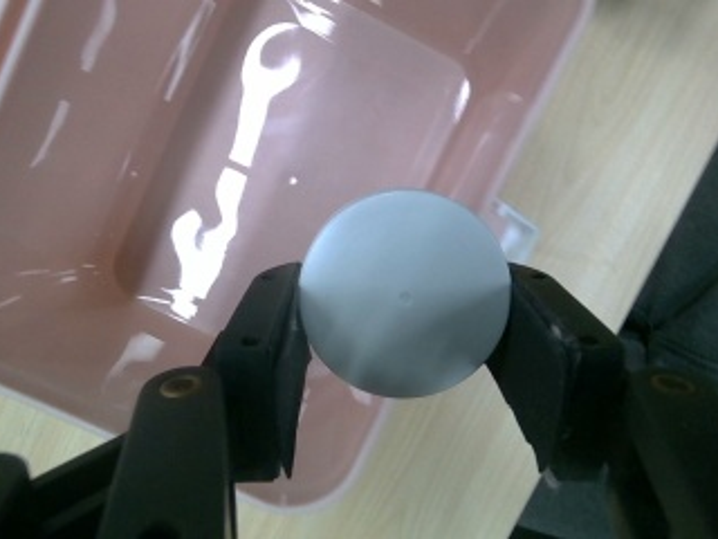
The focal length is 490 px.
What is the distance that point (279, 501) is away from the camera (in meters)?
0.169

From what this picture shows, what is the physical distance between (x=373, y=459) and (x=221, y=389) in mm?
260

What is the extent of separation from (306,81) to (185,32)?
0.230 feet

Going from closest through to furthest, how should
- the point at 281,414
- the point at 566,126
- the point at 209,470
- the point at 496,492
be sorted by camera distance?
the point at 209,470 < the point at 281,414 < the point at 566,126 < the point at 496,492

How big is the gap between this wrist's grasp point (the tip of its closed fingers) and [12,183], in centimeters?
15.3

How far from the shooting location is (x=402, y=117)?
0.922 ft

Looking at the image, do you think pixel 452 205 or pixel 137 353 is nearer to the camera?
pixel 452 205

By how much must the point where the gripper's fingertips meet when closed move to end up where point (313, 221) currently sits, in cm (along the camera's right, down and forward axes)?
(-3.5, -3.6, 17.1)

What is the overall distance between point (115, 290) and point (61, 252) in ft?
0.166

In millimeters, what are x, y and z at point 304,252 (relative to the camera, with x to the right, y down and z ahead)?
(-32, -10, 286)

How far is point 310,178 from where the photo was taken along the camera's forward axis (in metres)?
0.281

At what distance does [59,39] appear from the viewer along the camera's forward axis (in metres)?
0.168

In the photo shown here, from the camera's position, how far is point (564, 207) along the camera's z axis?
0.294 metres

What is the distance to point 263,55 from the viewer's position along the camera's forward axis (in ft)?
0.890

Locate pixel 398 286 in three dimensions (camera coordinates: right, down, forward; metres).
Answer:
(0.007, 0.003, 0.091)

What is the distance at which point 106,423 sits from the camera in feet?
0.562

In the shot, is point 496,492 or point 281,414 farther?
point 496,492

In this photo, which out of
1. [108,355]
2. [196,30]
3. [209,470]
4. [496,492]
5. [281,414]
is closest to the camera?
[209,470]

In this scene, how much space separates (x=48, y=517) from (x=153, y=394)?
1.9 cm

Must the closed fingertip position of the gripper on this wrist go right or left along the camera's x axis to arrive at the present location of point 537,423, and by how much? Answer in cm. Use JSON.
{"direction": "right", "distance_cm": 2.2}

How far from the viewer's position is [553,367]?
0.254ft

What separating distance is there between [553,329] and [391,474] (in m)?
0.258

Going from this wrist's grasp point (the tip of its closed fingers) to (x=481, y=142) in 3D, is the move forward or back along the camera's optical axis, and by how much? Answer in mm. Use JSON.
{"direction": "forward", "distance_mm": 127}

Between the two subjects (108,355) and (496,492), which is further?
(496,492)

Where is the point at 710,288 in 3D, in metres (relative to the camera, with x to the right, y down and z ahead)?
(0.270, 0.015, 0.376)

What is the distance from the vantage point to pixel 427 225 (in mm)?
90

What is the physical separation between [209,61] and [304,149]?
0.070 m
